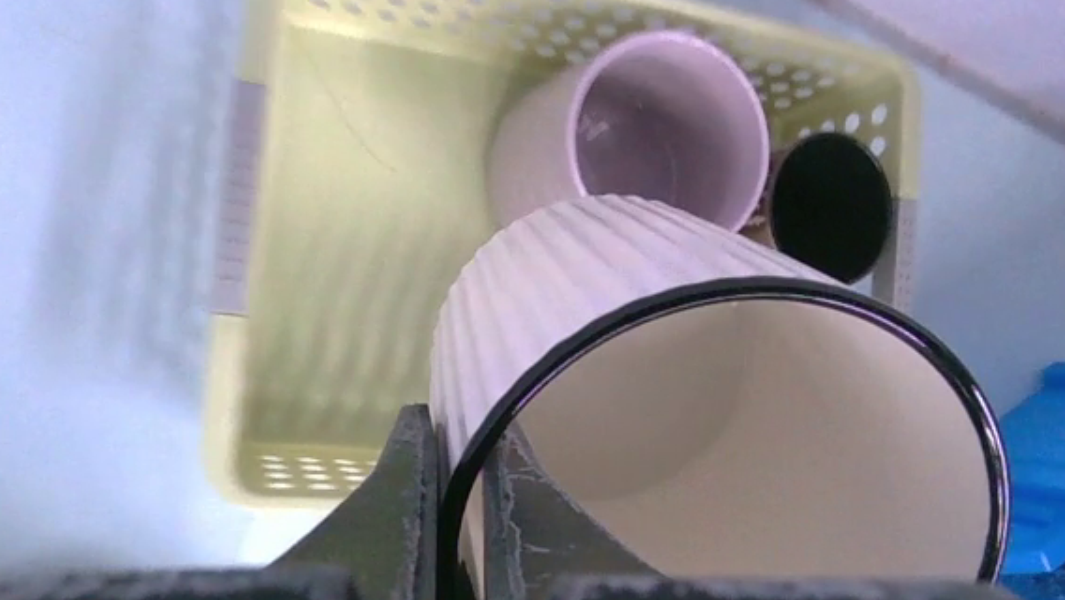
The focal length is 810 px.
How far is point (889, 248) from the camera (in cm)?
36.6
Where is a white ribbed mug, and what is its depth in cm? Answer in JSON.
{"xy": [747, 413], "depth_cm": 17.2}
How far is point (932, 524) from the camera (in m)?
0.14
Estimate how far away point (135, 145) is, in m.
0.34
